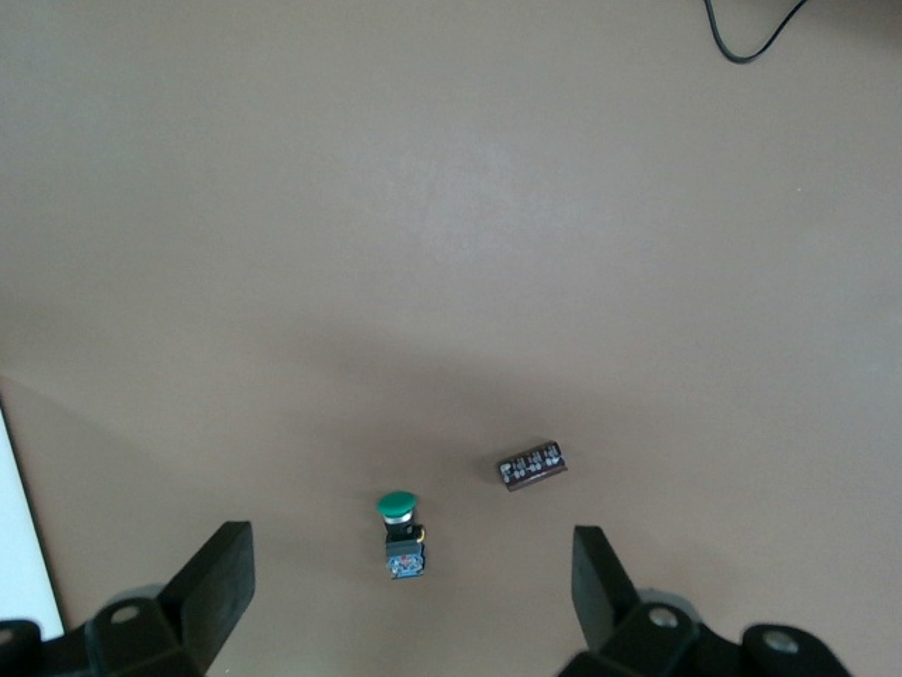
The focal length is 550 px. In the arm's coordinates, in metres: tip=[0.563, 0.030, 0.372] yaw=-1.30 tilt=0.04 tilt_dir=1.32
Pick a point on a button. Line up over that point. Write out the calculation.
Button: at (399, 536)
Where the gripper would land: (451, 363)
Gap right in the picture ≈ -0.053 m
Gap up in the picture ≈ -0.167 m
Picture right, in the arm's axes = (cos(yaw), sin(yaw)) = (cos(-1.30), sin(-1.30)) = (0.267, -0.964)
Picture up, in the arm's axes = (-sin(yaw), cos(yaw)) = (0.964, 0.267)
Move = gap right × picture right + gap up × picture up = -0.053 × (0.267, -0.964) + (-0.167) × (0.964, 0.267) = (-0.175, 0.007) m
Goal = tip + move = (0.563, 0.030) + (-0.175, 0.007) = (0.388, 0.037) m
Length of the move = √((-0.175)² + 0.007²) = 0.175 m
Lined up before moving (within 0.02 m)? 0.175 ≥ 0.02, so no
